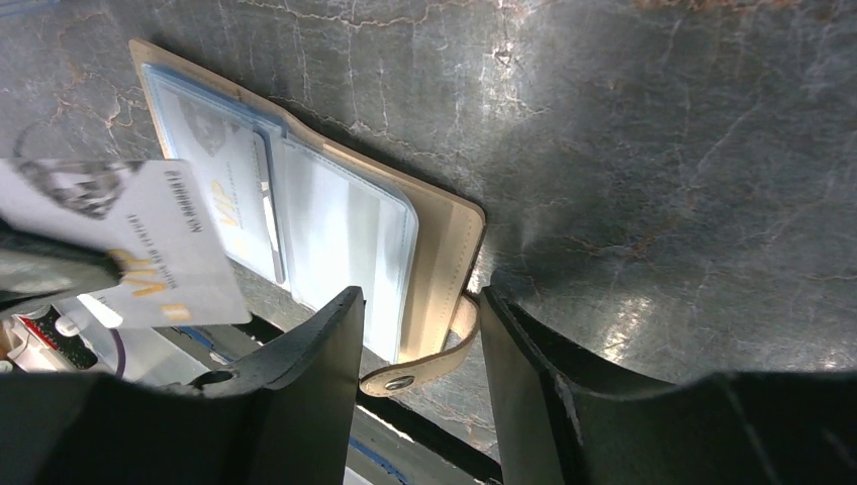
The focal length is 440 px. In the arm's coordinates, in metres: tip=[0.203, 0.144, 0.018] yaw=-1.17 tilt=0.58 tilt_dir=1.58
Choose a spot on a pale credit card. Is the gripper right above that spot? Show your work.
Pale credit card: at (123, 207)
Spot straight below the gripper: (433, 281)
Offset right in the image ≈ -0.071 m
Offset up in the image ≈ 0.038 m
Image right, in the arm's axes = (cos(yaw), sin(yaw)) = (cos(-1.17), sin(-1.17)) = (0.390, -0.921)
Image up, in the arm's axes = (-sin(yaw), cos(yaw)) = (0.921, 0.390)
Move = offset right × image right + offset up × image up = -0.071 × (0.390, -0.921) + 0.038 × (0.921, 0.390) = (0.007, 0.080) m
New position = tip + move = (0.203, 0.144) + (0.007, 0.080) = (0.210, 0.224) m
Distance to move = √(0.007² + 0.080²) = 0.080 m
Lined up (within 0.02 m)? 0.080 ≥ 0.02, so no
